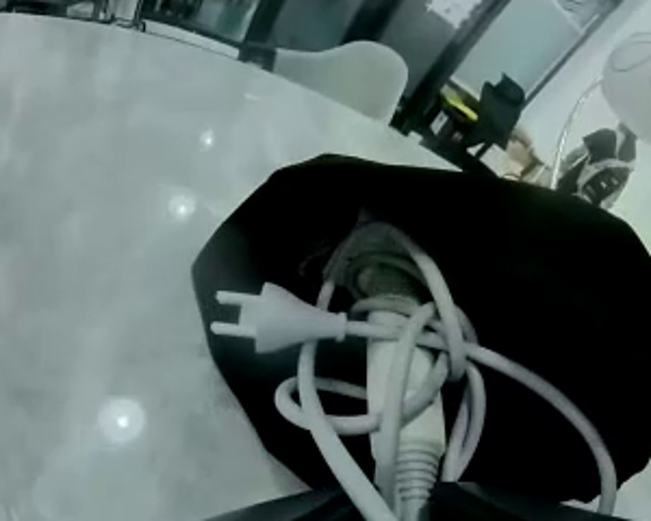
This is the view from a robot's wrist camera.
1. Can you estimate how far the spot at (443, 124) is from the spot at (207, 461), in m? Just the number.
3.306
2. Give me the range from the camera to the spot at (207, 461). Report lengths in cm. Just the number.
12.4
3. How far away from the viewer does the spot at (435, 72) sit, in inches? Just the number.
111.0
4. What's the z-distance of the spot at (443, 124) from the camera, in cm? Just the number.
291.2
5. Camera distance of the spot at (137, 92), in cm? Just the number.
30.6
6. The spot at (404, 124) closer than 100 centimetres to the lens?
no
